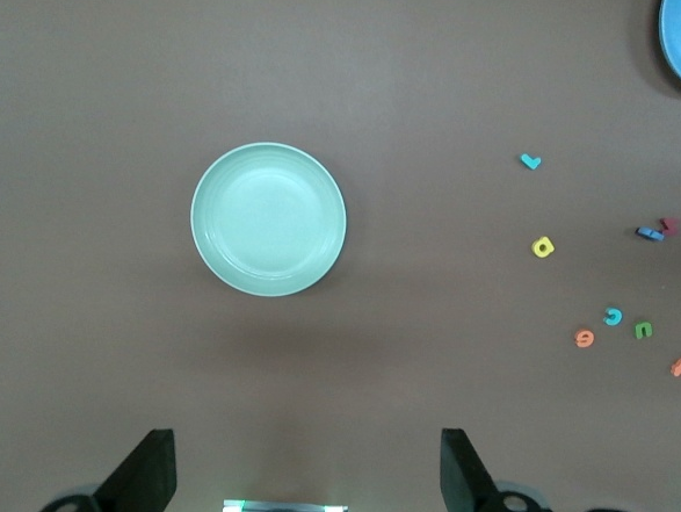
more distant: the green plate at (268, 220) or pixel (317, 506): pixel (317, 506)
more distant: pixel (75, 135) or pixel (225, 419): pixel (225, 419)
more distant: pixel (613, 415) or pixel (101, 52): pixel (613, 415)
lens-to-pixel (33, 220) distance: 588 mm
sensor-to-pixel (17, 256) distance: 597 mm
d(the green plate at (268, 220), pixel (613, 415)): 603 mm
